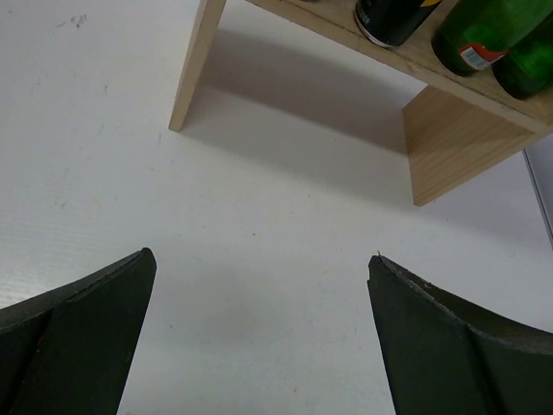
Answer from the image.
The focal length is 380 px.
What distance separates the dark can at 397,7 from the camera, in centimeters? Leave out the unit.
30.9
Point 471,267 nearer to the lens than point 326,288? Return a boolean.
False
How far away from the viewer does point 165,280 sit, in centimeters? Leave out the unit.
38.9
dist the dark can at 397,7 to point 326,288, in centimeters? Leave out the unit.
30.7
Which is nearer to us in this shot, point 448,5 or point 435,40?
point 435,40
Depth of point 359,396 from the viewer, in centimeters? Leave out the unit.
42.5
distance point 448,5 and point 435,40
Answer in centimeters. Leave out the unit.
9.4
